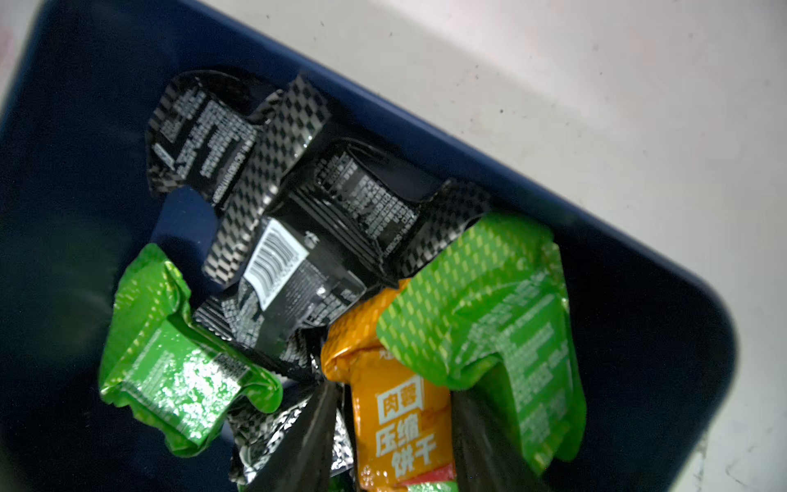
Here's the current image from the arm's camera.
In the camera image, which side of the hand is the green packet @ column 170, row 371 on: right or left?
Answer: left
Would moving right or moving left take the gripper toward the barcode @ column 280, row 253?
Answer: left
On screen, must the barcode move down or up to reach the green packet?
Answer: down
